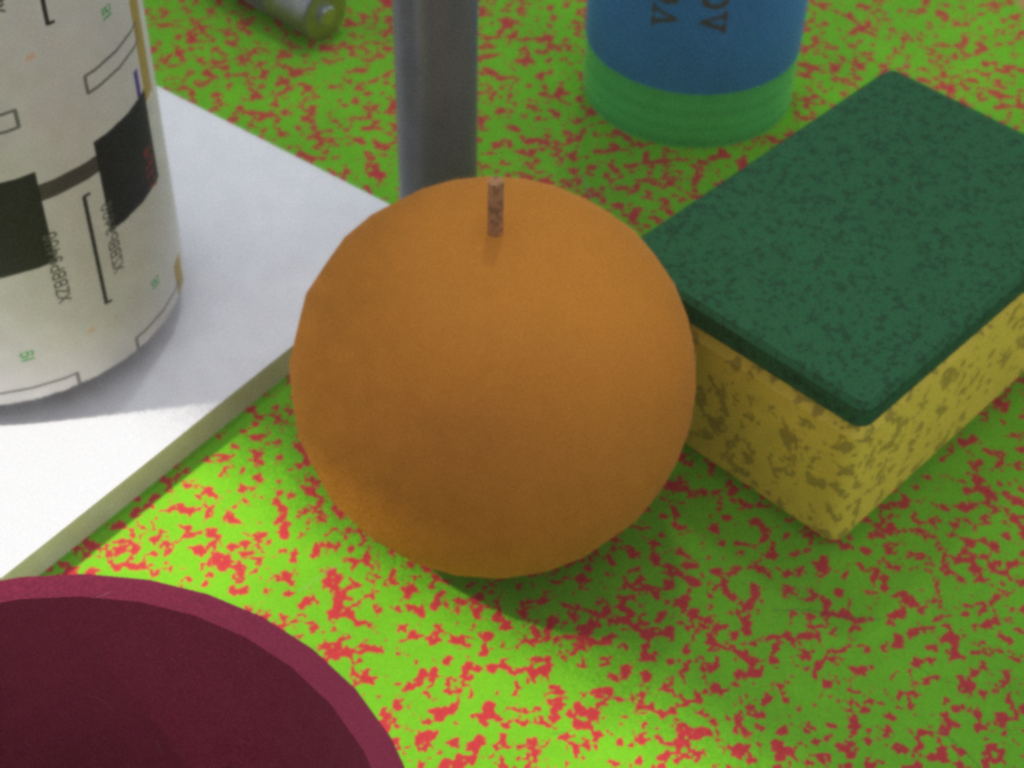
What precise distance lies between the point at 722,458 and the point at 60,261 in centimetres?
12.5

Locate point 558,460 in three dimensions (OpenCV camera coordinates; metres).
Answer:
(0.007, 0.012, 0.249)

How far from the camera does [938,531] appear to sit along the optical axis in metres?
0.299

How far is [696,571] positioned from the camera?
0.291m

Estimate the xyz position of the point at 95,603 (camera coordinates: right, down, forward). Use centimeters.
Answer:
(-4.4, 2.3, 17.2)

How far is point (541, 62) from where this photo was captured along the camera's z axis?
404mm

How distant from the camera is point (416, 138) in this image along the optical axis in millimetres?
322

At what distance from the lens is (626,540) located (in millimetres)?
296

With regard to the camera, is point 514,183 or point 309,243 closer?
point 514,183

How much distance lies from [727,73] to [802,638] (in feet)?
0.465

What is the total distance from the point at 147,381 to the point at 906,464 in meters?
0.144

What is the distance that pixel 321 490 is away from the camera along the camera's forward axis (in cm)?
30.3

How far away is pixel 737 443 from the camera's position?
0.299 metres

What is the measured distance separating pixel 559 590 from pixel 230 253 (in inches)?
4.20

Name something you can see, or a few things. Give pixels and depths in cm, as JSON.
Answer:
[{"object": "sponge", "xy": [853, 297], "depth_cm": 28.9}]

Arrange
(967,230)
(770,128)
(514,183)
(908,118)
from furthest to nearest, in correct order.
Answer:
1. (770,128)
2. (908,118)
3. (967,230)
4. (514,183)

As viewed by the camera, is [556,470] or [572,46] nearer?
[556,470]

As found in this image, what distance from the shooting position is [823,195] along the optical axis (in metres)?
0.309
